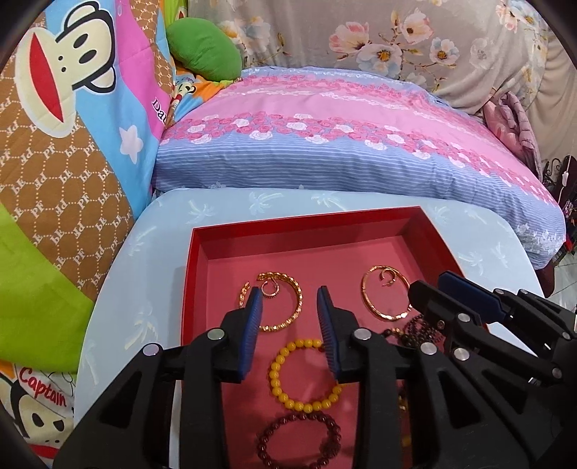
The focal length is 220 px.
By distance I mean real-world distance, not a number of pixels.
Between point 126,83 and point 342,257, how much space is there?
41.9cm

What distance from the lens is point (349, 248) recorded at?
0.779ft

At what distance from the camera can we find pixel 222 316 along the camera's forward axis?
0.186 m

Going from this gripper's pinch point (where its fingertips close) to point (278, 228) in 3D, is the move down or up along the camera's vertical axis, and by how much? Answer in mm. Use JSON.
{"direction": "up", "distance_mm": 40}

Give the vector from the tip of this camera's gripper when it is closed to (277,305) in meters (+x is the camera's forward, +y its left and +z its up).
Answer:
(0.064, 0.009, -0.030)

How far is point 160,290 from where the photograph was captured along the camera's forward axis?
7.90 inches

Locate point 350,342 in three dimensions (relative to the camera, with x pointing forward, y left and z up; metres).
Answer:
(0.076, -0.024, -0.042)

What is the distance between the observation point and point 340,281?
211 millimetres

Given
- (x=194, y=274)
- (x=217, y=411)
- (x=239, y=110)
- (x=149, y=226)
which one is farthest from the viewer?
(x=239, y=110)

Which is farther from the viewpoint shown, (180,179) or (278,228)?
(180,179)

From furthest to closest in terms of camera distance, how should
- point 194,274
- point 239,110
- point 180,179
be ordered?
1. point 239,110
2. point 180,179
3. point 194,274

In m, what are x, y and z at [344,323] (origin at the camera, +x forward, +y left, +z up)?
(0.088, -0.024, -0.038)

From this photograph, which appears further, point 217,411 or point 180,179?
point 180,179

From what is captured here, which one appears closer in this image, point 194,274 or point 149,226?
point 194,274

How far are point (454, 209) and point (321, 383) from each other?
1.074 feet

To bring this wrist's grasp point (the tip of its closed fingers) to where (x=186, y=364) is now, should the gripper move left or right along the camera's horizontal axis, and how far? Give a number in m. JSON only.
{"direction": "left", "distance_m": 0.034}

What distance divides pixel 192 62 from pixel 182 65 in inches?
1.87

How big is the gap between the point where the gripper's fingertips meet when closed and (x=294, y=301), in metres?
0.073

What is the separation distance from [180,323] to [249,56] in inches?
41.53

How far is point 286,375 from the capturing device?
0.153 m

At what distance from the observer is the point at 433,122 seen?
499 mm

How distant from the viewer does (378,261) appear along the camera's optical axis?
8.91 inches

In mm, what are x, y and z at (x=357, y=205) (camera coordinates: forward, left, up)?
(288, -93, 40)

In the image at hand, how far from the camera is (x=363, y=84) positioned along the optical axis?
704 mm

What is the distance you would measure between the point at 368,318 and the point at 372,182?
0.233m

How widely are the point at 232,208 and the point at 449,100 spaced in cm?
120.0

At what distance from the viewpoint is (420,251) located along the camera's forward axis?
22.0cm
